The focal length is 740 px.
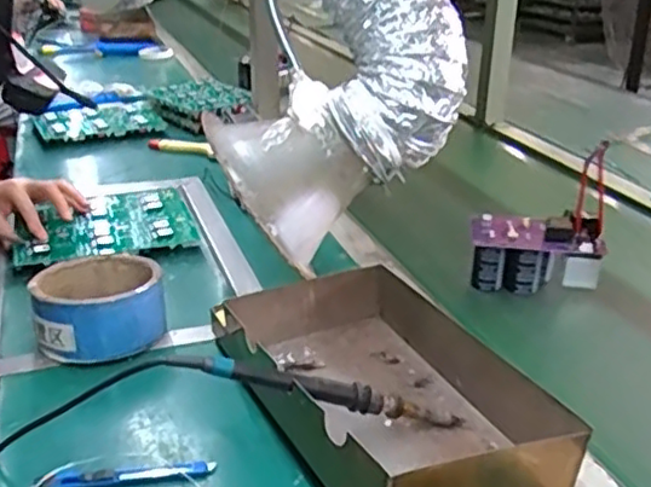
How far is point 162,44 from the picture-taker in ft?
7.04

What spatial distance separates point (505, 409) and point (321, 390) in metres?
0.15

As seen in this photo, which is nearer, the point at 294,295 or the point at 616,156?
the point at 294,295

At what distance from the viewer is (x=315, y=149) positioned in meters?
0.76

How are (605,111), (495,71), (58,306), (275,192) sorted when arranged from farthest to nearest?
(605,111)
(495,71)
(275,192)
(58,306)

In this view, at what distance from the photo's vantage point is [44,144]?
132.0 cm

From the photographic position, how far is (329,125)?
765mm

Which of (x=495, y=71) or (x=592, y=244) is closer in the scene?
(x=592, y=244)

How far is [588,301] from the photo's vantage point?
79.7 cm

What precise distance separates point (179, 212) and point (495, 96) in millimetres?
720

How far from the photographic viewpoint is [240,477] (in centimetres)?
55.3

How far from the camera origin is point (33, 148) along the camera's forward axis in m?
1.34

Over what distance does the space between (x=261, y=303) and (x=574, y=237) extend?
355 millimetres

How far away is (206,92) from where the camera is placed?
147.5cm

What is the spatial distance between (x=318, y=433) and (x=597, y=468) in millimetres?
221

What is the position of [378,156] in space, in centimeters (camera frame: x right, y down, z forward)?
(5.4, -8.9, 75.9)

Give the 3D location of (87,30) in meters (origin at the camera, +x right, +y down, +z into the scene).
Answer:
(-0.834, -0.747, 2.581)

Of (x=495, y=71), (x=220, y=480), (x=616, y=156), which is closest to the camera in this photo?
(x=220, y=480)

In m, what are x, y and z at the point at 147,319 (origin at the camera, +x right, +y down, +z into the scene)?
(-0.172, 0.073, 0.705)

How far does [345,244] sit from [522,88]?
0.69m

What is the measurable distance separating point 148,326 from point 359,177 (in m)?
0.27

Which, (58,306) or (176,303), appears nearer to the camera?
(58,306)

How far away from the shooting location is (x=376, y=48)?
760 mm
